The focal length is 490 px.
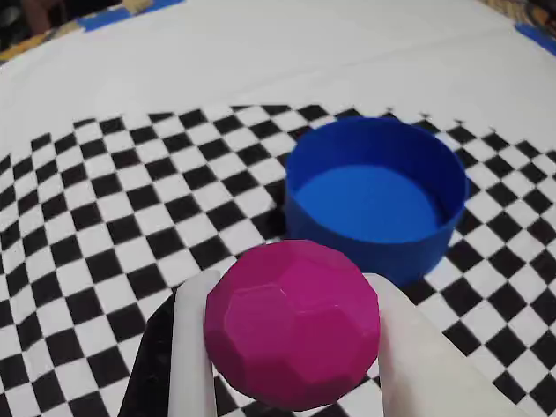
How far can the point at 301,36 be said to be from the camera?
1.426 feet

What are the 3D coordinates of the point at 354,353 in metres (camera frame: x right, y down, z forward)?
(0.014, 0.027, 0.087)

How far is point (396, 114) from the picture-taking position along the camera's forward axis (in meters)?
0.350

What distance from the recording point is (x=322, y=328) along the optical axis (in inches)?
3.38

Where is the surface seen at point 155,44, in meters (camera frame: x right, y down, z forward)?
(-0.121, -0.158, 0.431)

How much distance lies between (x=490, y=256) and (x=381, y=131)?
0.102 metres

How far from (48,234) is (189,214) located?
3.73 inches

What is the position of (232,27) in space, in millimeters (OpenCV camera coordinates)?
(-48, -179, 450)

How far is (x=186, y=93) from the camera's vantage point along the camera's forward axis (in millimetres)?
371

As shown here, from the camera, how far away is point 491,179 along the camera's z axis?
30.1 cm

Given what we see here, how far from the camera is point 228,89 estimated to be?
0.374 m

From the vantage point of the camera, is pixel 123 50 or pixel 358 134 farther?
pixel 123 50

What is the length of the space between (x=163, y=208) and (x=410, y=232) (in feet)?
0.484

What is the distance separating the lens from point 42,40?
0.466 metres

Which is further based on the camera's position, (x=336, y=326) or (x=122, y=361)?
(x=122, y=361)

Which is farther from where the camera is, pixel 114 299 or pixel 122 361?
pixel 114 299

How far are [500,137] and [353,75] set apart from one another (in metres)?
0.133

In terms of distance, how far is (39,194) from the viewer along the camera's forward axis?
0.962ft

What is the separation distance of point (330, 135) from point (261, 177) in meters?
0.052

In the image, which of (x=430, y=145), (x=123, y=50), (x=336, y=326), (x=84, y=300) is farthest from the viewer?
(x=123, y=50)

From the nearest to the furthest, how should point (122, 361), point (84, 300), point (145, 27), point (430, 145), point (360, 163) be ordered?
point (122, 361) < point (84, 300) < point (430, 145) < point (360, 163) < point (145, 27)

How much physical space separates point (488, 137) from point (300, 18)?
0.779ft

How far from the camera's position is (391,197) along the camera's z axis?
0.957 feet
